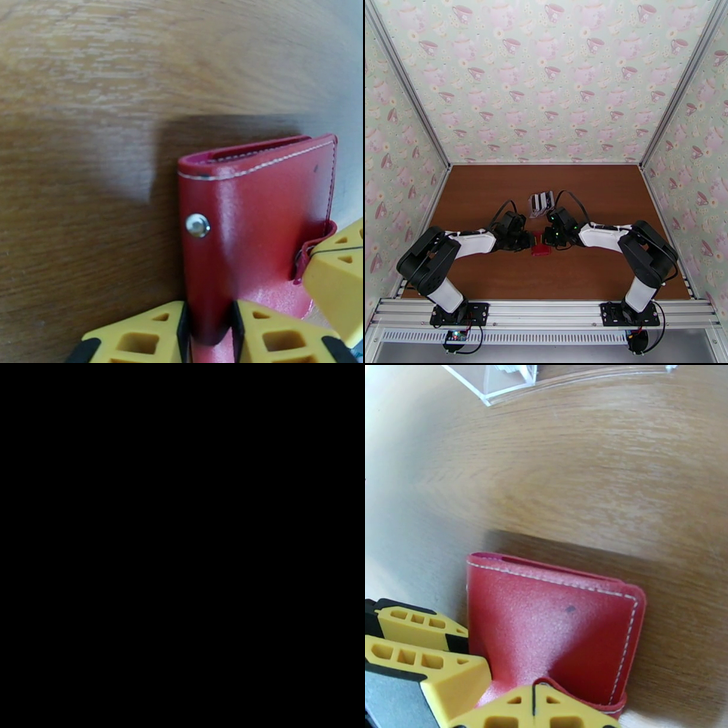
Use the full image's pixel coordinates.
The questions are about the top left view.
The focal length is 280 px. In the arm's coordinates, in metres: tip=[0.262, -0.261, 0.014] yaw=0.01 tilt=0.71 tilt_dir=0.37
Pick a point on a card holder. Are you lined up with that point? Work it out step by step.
Card holder: pixel (258, 227)
Going straight down, the gripper lands at: (207, 295)
Offset right in the picture ≈ 0.008 m
Offset up in the picture ≈ 0.033 m
Picture right, in the arm's axes = (cos(yaw), sin(yaw)) = (cos(0.01), sin(0.01)) = (1.000, 0.010)
Picture up, in the arm's axes = (-sin(yaw), cos(yaw)) = (-0.010, 1.000)
Move = offset right × picture right + offset up × picture up = 0.008 × (1.000, 0.010) + 0.033 × (-0.010, 1.000) = (0.008, 0.033) m
New position = tip + move = (0.262, -0.261) + (0.008, 0.033) = (0.270, -0.228) m
Length of the move = √(0.008² + 0.033²) = 0.034 m
Lined up (within 0.02 m)? 0.034 ≥ 0.02, so no
